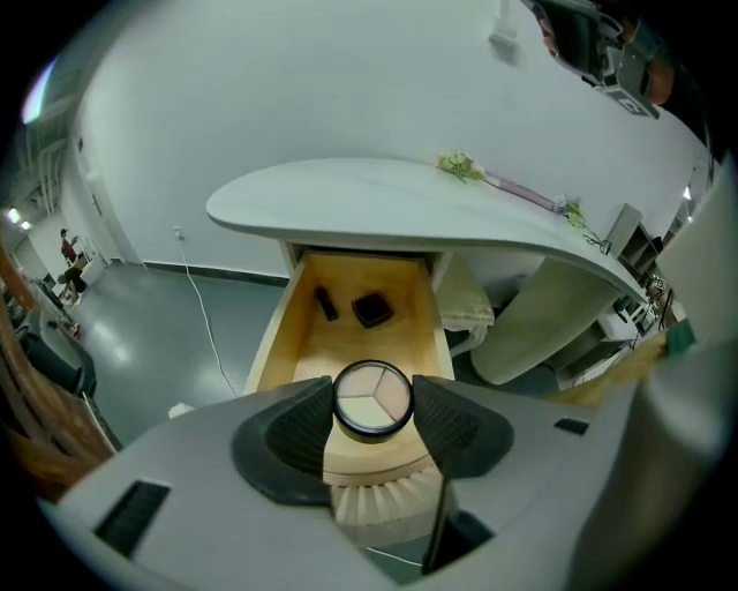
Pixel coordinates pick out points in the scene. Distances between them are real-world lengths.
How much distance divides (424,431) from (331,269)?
29.8 cm

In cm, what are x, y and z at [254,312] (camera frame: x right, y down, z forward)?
(-70.6, 10.9, 95.6)

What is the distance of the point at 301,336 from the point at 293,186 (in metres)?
0.23

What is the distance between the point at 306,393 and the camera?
6.9cm

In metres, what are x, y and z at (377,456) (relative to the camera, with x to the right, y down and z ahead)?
(0.012, 0.219, 0.184)

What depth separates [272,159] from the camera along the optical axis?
1.776 feet

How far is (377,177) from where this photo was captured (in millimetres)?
251

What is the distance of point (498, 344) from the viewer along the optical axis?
0.64 metres

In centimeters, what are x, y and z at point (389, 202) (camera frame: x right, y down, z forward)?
(2.0, -8.8, 15.4)

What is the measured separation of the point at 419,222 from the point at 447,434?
0.14 m

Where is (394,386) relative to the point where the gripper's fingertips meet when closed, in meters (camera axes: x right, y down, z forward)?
(0.007, 0.001, -0.015)

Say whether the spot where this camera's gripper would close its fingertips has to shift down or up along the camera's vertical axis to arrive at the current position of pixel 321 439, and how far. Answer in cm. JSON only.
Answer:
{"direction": "down", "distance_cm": 2.4}

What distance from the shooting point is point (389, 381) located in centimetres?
9.6

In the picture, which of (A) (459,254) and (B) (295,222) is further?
(A) (459,254)

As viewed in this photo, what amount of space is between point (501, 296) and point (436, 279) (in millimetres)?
786

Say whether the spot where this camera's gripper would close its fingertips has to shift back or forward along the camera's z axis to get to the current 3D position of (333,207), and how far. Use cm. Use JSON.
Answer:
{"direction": "forward", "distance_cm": 2.7}

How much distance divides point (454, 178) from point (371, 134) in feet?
1.12

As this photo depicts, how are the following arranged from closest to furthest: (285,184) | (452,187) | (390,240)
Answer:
(390,240) < (285,184) < (452,187)

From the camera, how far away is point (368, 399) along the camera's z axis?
90 mm

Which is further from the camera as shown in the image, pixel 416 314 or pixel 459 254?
pixel 459 254

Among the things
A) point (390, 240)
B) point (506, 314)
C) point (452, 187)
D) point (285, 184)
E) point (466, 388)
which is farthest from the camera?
point (506, 314)

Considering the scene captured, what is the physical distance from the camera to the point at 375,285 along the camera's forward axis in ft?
1.17

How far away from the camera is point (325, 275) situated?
1.119 ft

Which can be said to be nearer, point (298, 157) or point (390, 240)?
point (390, 240)

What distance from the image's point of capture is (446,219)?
0.14m

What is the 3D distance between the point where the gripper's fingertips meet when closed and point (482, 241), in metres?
0.13

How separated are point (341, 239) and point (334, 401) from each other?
99 mm
